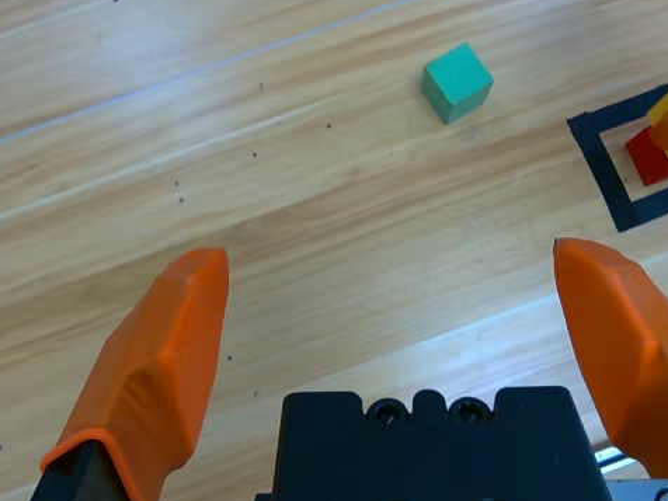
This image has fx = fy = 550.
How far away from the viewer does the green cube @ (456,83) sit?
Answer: 41.9 cm.
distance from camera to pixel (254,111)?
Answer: 47.2 cm.
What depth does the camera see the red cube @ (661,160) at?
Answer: 40.0 cm.
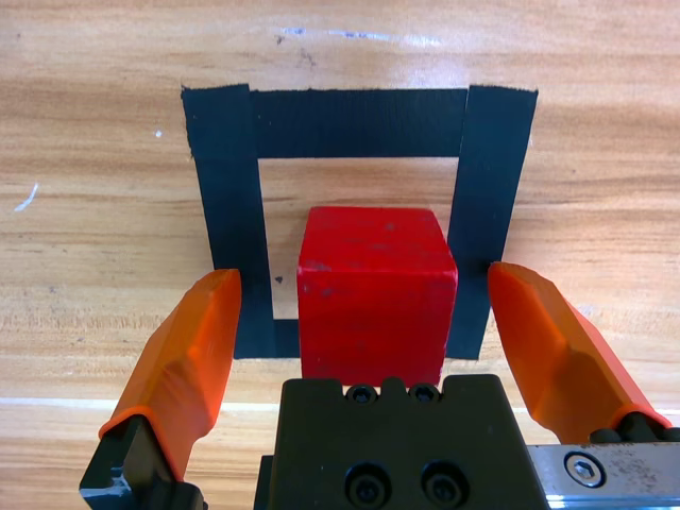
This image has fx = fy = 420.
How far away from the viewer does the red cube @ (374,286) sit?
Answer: 10.2 cm.
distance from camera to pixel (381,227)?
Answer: 12.0 cm.
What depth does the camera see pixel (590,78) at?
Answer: 11.6 cm.
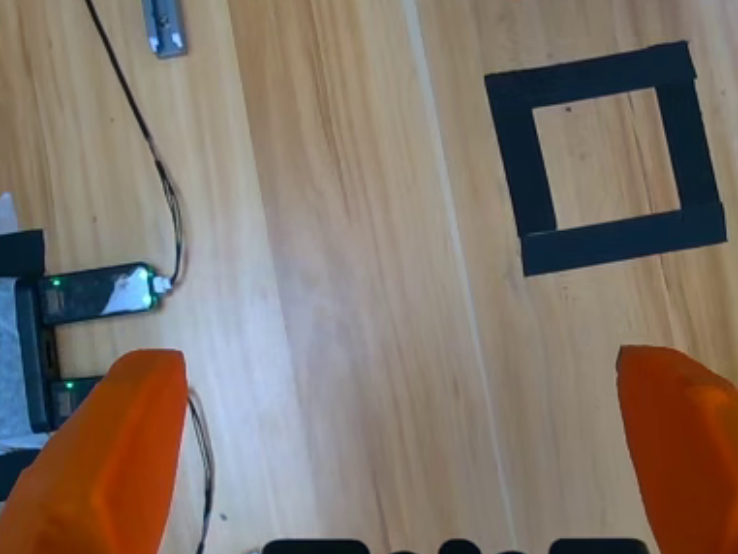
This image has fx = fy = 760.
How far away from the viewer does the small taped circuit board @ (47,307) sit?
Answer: 36.1 cm.
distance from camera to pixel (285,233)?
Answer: 37.4 cm.
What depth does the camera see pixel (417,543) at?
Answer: 35.8 cm.
